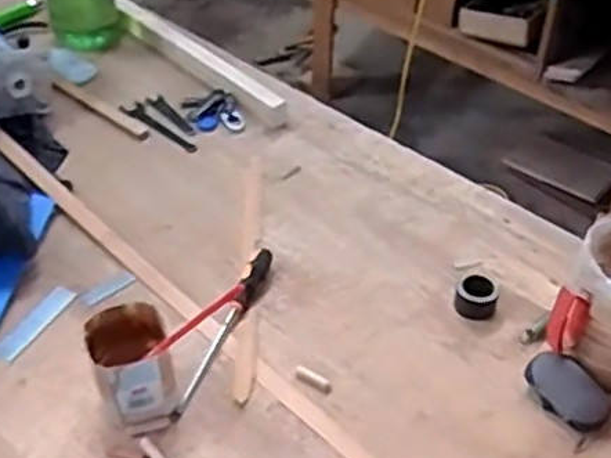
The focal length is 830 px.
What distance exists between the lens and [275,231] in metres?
0.979

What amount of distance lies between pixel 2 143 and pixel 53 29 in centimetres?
35.6

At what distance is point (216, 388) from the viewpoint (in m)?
0.816

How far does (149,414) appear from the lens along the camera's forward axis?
0.768m

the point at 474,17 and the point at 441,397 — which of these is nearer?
the point at 441,397

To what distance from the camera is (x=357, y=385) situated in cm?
82.2

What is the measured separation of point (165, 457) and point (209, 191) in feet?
1.275

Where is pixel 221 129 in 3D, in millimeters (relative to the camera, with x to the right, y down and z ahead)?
(-113, -135, 1139)

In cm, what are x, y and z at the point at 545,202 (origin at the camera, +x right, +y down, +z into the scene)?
(61.9, -6.8, 211.1)

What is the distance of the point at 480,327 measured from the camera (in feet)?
2.885

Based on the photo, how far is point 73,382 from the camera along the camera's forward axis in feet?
2.681

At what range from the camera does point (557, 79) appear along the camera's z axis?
1967mm

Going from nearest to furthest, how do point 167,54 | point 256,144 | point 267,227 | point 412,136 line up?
point 267,227
point 256,144
point 167,54
point 412,136

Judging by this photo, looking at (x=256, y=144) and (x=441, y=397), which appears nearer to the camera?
(x=441, y=397)

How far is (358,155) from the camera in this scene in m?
1.105

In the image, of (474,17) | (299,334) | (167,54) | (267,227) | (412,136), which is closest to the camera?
(299,334)

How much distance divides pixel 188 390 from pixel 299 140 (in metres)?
0.428

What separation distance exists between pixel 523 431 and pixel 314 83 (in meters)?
1.870

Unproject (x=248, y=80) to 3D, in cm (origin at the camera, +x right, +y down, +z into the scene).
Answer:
(-8.2, -21.2, 120.1)

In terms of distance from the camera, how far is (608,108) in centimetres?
194.3

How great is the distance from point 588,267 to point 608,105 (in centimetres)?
128.6

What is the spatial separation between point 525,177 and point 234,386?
58.16 inches

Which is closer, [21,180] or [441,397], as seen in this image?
[441,397]
